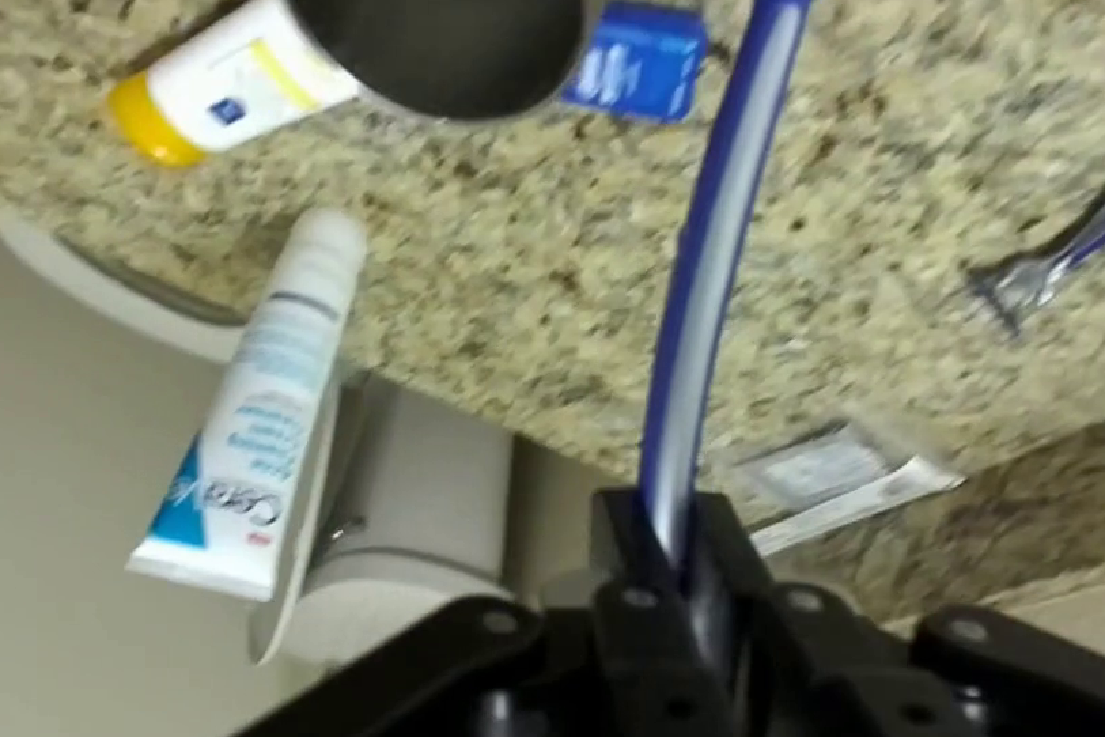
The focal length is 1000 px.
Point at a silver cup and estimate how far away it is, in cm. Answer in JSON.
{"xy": [454, 26], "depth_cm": 26.8}
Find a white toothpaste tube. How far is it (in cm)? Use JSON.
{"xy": [212, 545], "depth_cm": 40.8}
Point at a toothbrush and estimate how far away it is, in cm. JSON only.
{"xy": [1021, 284], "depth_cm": 42.3}
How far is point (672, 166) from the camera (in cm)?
41.5
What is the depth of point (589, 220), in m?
0.46
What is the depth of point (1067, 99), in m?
0.34
